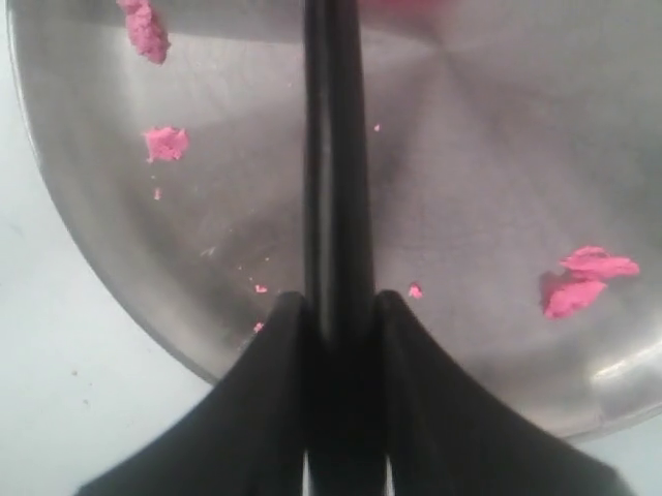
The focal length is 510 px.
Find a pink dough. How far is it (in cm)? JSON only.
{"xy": [148, 35], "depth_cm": 16.2}
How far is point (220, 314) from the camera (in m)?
0.17
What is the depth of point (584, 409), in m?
0.17
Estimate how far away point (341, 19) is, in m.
0.11
